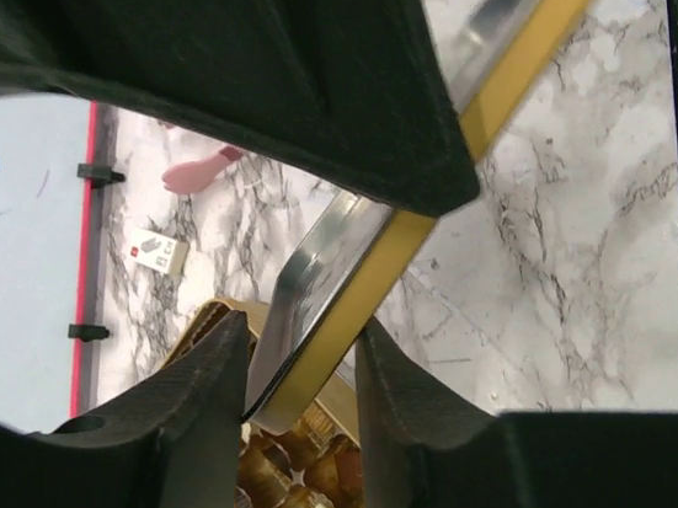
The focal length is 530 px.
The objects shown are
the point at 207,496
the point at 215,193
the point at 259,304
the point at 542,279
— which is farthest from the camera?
the point at 215,193

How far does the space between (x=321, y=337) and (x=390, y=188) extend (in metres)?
0.041

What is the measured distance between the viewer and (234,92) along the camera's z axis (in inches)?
3.73

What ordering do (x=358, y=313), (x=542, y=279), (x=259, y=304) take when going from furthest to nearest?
(x=259, y=304) → (x=542, y=279) → (x=358, y=313)

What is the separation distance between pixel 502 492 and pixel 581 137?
13.61 inches

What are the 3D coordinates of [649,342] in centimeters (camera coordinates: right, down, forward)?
(17.8, 5.1, 30.8)

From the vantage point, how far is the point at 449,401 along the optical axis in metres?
0.087

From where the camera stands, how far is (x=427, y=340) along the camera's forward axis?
36.5 cm

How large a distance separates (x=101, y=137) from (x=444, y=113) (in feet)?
1.657

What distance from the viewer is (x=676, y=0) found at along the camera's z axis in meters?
0.329

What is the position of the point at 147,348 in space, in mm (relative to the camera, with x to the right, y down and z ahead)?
(-173, 85, 475)

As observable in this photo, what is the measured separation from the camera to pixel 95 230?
518mm

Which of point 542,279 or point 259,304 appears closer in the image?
point 542,279

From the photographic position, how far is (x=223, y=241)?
455mm

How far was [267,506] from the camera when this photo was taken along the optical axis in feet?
1.141

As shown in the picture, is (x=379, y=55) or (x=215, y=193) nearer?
(x=379, y=55)

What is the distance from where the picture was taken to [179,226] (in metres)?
0.480

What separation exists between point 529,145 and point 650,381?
0.529 ft

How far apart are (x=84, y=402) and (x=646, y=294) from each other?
1.536ft

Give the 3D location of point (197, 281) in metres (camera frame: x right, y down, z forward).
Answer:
(-0.123, 0.024, 0.462)

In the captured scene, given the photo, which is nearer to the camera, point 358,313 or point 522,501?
point 522,501

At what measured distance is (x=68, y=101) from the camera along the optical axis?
0.507 m

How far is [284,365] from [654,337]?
0.868ft
